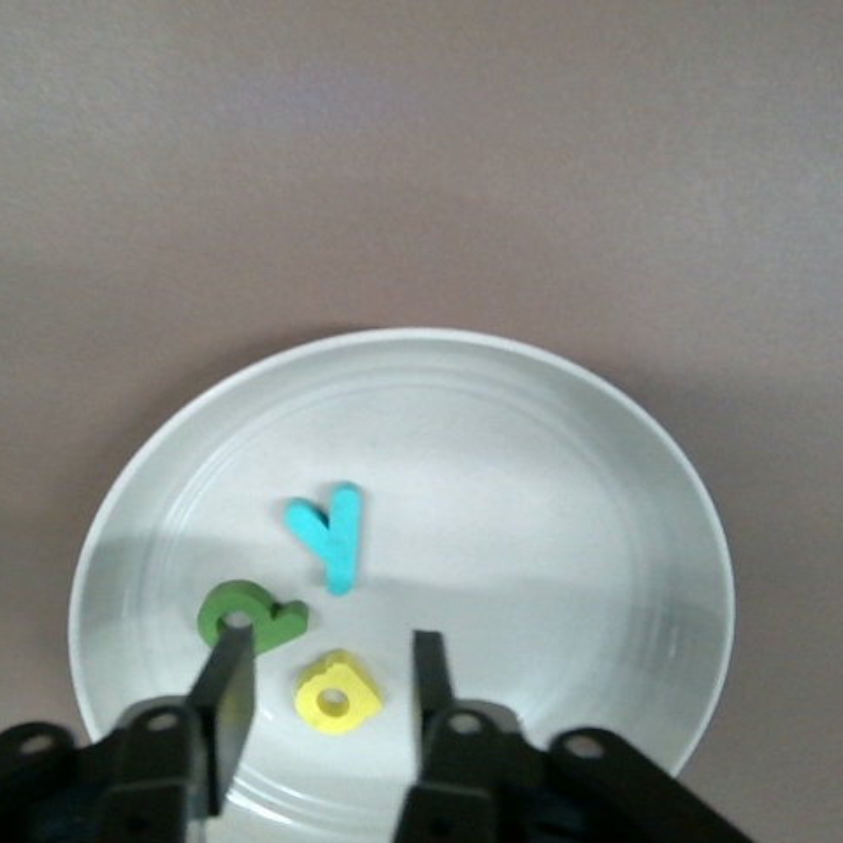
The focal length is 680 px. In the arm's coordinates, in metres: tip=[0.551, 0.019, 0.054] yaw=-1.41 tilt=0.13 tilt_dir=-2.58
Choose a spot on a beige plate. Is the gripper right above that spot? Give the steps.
Beige plate: at (657, 475)
Going straight down, the gripper lands at: (335, 577)
Offset right in the image ≈ 0.095 m
Offset up in the image ≈ 0.035 m
Image right, in the arm's axes = (cos(yaw), sin(yaw)) = (cos(-1.41), sin(-1.41)) = (0.160, -0.987)
Image up, in the arm's axes = (-sin(yaw), cos(yaw)) = (0.987, 0.160)
Move = offset right * image right + offset up * image up = 0.095 * (0.160, -0.987) + 0.035 * (0.987, 0.160) = (0.050, -0.088) m
New position = tip + move = (0.551, 0.019) + (0.050, -0.088) = (0.601, -0.069) m
Distance to move = sqrt(0.050^2 + (-0.088)^2) = 0.101 m
Lined up (within 0.02 m)? 0.101 >= 0.02, so no
